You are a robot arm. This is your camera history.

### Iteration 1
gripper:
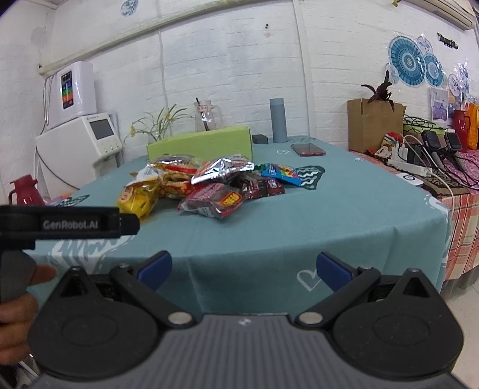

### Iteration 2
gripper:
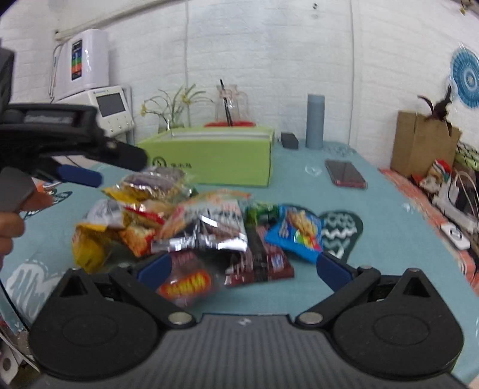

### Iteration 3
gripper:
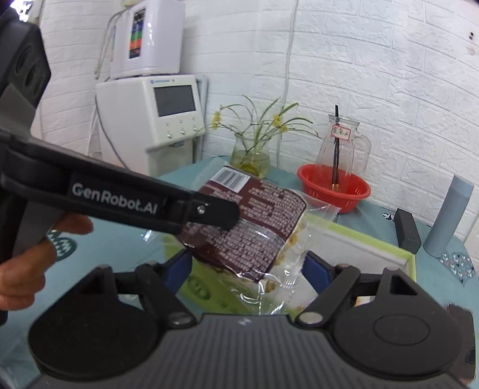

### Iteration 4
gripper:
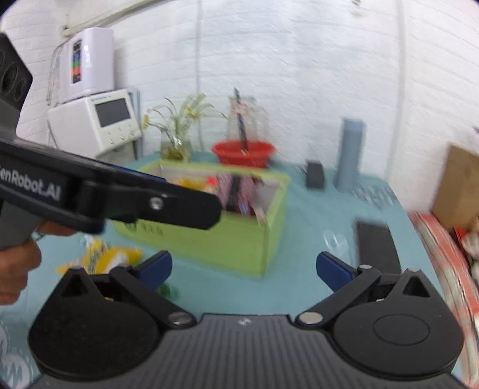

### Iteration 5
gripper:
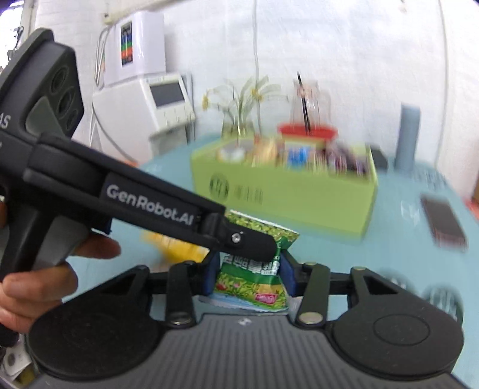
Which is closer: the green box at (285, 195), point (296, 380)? point (296, 380)
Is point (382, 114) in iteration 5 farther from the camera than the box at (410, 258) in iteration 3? yes
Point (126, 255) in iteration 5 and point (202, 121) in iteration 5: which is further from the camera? point (202, 121) in iteration 5
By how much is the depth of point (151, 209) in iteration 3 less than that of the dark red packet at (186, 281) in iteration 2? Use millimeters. 103
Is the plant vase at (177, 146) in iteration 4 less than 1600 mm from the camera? yes
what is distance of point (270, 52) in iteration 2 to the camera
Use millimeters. 718
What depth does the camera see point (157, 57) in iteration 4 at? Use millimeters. 676
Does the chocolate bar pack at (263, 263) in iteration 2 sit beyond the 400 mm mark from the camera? no
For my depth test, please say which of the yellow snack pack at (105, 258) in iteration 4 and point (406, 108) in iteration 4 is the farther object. point (406, 108) in iteration 4
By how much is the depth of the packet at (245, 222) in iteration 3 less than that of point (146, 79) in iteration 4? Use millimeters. 593
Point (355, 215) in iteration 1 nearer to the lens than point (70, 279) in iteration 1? no
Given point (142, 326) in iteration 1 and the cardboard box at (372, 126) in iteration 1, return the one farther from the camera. cardboard box at (372, 126) in iteration 1
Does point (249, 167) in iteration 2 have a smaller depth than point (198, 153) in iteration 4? yes
